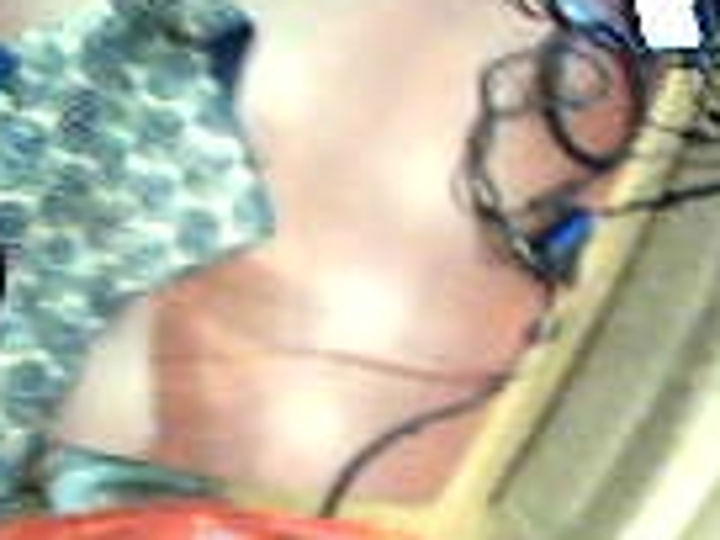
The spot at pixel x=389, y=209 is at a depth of 347mm.
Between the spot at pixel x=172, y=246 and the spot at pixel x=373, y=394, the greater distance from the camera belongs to the spot at pixel x=373, y=394.
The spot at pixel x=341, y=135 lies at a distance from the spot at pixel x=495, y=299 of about 218mm.
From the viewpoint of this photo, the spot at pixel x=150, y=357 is 301mm away.
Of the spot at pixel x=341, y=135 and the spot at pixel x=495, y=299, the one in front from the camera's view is the spot at pixel x=341, y=135.
